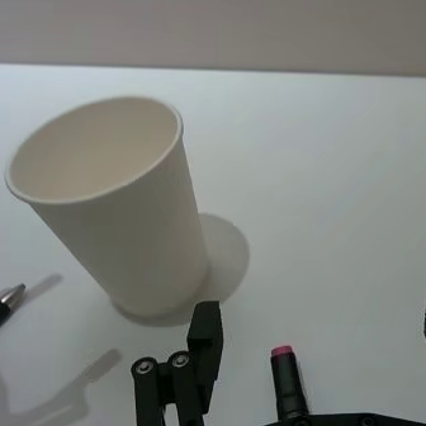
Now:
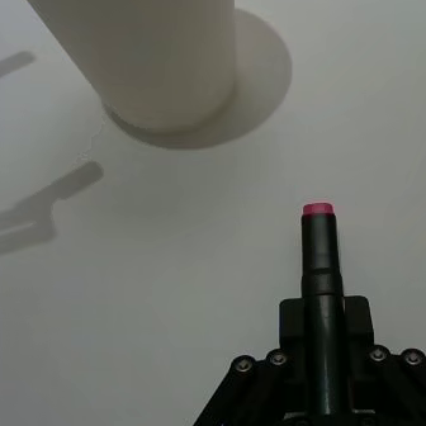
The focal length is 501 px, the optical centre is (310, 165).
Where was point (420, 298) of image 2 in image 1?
[364, 403]
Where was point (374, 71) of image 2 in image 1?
[309, 239]
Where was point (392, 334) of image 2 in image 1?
out of view
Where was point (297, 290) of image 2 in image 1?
[274, 413]
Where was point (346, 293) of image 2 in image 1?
[309, 410]
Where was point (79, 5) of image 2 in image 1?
[99, 241]
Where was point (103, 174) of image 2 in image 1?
[122, 357]
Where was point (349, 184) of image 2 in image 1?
[301, 327]
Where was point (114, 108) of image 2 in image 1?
[123, 303]
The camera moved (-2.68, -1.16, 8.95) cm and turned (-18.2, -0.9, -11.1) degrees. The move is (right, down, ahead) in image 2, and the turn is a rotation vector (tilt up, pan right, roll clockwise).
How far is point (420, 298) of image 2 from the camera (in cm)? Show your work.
Match in image 1: (364, 403)
Lens distortion: small
With the camera's turn undone = (364, 403) rotated by (18.2, 0.9, 11.1) degrees = (339, 235)
Disparity in x = 339 - 420 = -81 px
Pixels from centre = 339 - 310 = 29 px
Depth = (focal length · move right - pixels from centre · move ahead) / disparity = (501 · (-2.68) - 29 · 8.95) / (-81) = (-1342.68 - 259.55) / (-81) = -1602.23 / (-81) = 19.8 cm
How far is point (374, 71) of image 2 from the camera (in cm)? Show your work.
Match in image 1: (309, 239)
Lens distortion: small
With the camera's turn undone = (309, 239) rotated by (18.2, 0.9, 11.1) degrees = (318, 79)
Disparity in x = 318 - 374 = -56 px
Pixels from centre = 318 - 310 = 8 px
Depth = (focal length · move right - pixels from centre · move ahead) / disparity = (501 · (-2.68) - 8 · 8.95) / (-56) = (-1342.68 - 71.6) / (-56) = -1414.28 / (-56) = 25.3 cm
